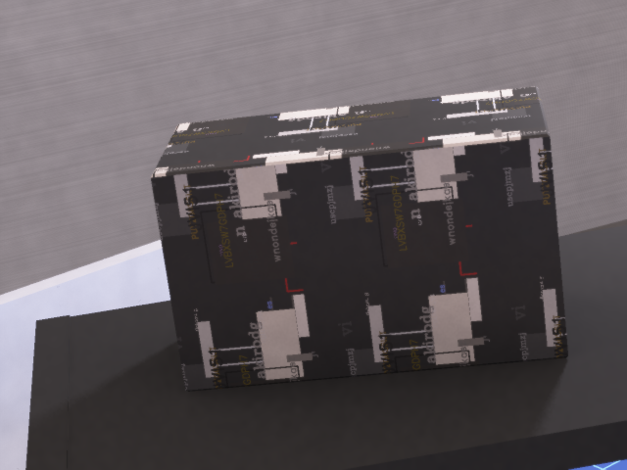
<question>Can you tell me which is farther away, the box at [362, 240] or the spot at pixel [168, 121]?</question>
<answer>The spot at pixel [168, 121].</answer>
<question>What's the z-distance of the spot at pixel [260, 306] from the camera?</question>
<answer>Around 0.544 metres.</answer>
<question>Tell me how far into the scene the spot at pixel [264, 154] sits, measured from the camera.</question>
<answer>Around 0.538 metres.</answer>
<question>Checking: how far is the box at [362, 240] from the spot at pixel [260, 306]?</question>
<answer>Around 0.040 metres.</answer>
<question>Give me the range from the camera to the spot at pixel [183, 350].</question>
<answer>Around 0.550 metres.</answer>
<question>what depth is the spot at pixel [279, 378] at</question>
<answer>Around 0.552 metres.</answer>
